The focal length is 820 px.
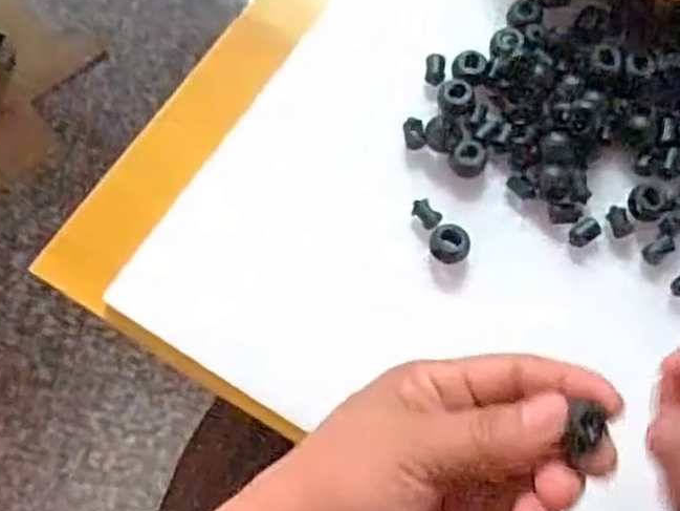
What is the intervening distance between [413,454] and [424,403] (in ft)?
0.088

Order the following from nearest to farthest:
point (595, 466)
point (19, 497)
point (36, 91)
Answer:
point (595, 466)
point (19, 497)
point (36, 91)

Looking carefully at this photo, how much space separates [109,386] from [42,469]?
0.102 metres

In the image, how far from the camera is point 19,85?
106.8 cm

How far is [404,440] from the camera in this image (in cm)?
26.5

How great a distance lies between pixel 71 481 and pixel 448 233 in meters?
0.615

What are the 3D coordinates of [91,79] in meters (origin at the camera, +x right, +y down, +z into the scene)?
(-0.310, -0.220, 1.058)

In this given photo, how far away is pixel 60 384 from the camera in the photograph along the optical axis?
88.0cm

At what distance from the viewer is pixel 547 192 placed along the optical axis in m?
0.376

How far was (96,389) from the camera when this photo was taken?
34.47 inches

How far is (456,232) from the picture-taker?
14.55 inches

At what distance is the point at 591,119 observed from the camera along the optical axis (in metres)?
0.378

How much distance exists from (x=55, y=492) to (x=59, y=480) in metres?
0.013

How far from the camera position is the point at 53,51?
3.517ft

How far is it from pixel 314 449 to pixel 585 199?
0.598 ft

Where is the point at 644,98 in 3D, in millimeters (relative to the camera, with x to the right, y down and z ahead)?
(145, -75, 383)

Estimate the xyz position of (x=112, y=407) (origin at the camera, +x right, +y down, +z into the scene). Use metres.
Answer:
(-0.234, 0.157, 0.866)

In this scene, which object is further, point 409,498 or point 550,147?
point 550,147

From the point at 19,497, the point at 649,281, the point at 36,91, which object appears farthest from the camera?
the point at 36,91

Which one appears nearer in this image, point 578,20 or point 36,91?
point 578,20

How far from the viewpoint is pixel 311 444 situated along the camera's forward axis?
27.7 cm

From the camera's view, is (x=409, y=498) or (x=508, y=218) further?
(x=508, y=218)

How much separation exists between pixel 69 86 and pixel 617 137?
33.02 inches
